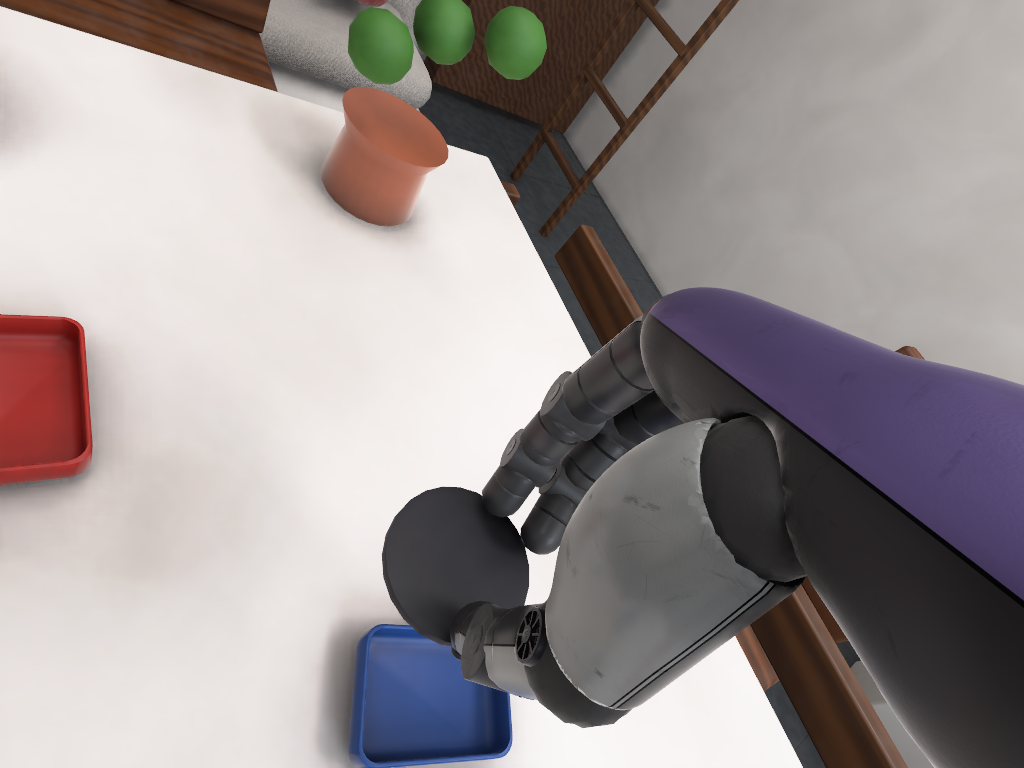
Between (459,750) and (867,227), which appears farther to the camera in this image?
(867,227)

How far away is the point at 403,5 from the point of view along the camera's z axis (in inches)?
66.01

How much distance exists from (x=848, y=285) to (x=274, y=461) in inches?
91.41

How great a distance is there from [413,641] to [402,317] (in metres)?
0.317

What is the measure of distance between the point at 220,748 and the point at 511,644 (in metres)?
0.232

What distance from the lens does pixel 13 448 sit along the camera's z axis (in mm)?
320

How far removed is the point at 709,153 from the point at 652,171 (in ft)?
1.044

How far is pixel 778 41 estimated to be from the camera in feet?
7.470

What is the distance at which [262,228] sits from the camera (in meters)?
0.526

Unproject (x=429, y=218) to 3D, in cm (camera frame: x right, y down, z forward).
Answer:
(-10.7, -21.5, 69.0)

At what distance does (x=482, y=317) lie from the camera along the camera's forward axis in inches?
25.16

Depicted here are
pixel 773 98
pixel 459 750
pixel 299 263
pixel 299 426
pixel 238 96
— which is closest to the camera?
pixel 459 750

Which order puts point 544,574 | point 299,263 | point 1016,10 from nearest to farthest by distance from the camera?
1. point 544,574
2. point 299,263
3. point 1016,10

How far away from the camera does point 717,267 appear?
2.519 meters

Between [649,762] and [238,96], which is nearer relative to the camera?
[649,762]

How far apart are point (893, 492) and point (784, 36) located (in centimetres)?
285.2

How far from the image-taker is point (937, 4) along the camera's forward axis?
1870mm

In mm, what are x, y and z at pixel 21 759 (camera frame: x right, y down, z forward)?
(-238, 182, 258)

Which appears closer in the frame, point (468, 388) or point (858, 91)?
point (468, 388)

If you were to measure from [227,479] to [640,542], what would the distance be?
0.346 m

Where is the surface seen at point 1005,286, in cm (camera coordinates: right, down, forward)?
(163.4, -32.3, 176.1)

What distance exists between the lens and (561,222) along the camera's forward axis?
8.453ft

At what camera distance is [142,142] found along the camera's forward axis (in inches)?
19.77
